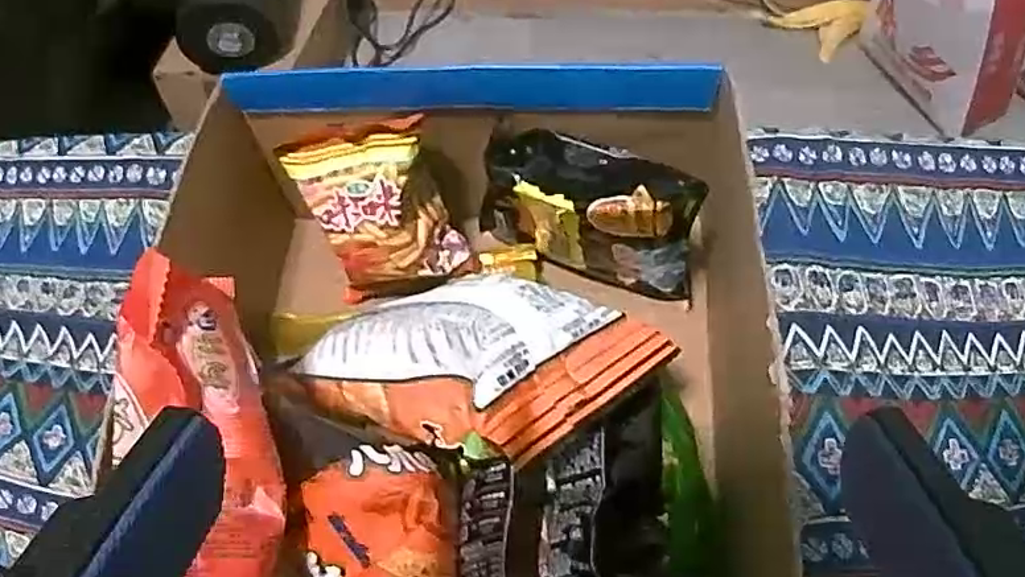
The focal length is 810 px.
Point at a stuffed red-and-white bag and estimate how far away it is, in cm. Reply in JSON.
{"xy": [958, 37], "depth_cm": 76.8}
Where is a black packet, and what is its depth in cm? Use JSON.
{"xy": [588, 552], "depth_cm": 23.6}
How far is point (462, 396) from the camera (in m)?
0.277
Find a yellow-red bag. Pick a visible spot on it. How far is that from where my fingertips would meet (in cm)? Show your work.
Where the fingertips would meet: at (526, 396), depth ≈ 13.1 cm
Yellow-red bag: at (377, 209), depth ≈ 34.2 cm
Ahead = object depth - fingertip depth = 34.2 - 13.1 = 21.1 cm
Right of the fingertips ≈ -6.4 cm
Down from the fingertips ≈ -2.5 cm
Distance = sqrt(ahead^2 + right^2 + down^2) = sqrt(21.1^2 + (-6.4)^2 + (-2.5)^2) = 22.2 cm
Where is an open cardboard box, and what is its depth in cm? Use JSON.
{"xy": [746, 420], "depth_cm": 28.0}
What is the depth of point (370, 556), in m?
0.253
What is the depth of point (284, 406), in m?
0.281
